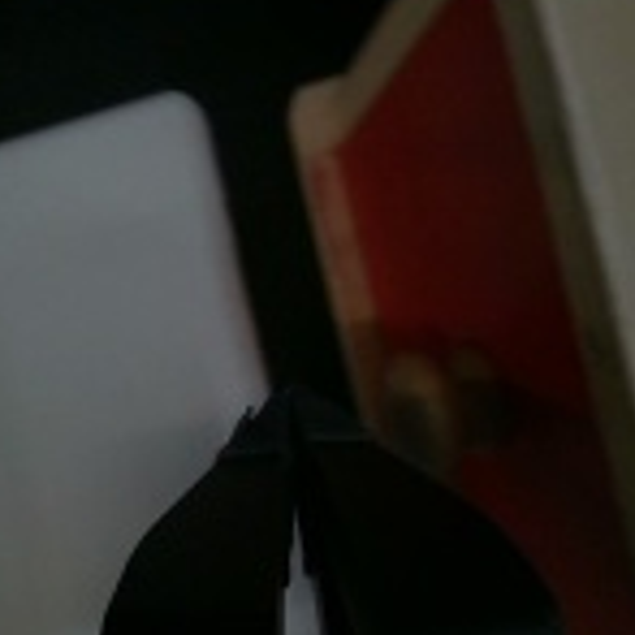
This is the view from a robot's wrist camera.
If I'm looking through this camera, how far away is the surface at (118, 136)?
7.1 inches
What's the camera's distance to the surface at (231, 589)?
3.0 inches
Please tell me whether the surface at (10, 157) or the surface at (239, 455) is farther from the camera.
The surface at (10, 157)
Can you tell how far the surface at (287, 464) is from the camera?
4.3 inches
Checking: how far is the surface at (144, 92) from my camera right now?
7.3 inches
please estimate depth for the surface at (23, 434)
6.6 inches
